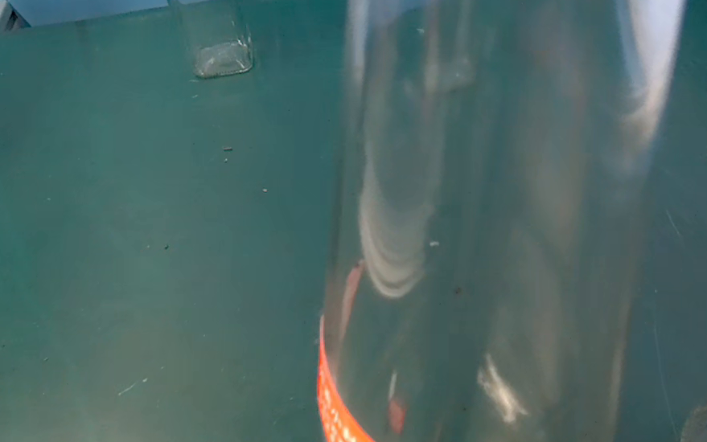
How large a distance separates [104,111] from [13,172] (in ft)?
0.284

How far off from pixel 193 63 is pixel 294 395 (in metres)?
0.322

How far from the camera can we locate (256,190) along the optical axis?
1.357ft

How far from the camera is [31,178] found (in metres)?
0.445

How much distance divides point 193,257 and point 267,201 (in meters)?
0.065

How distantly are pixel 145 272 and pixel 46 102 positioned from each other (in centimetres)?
23.4

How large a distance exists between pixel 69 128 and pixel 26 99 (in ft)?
0.229

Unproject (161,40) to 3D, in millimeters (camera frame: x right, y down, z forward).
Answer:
(-186, -163, 570)

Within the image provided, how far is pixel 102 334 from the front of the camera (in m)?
0.339

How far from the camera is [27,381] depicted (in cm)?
32.3

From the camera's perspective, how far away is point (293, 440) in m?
0.280

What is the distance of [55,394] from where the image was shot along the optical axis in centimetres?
31.4

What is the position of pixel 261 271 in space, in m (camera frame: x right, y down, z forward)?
(-0.059, 0.032, 0.361)

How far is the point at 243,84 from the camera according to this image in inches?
19.92

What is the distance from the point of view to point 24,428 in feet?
0.993

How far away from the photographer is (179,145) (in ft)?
1.493

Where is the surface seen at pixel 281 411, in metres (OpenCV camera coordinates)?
(-0.038, 0.097, 0.292)

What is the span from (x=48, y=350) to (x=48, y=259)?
0.240 ft
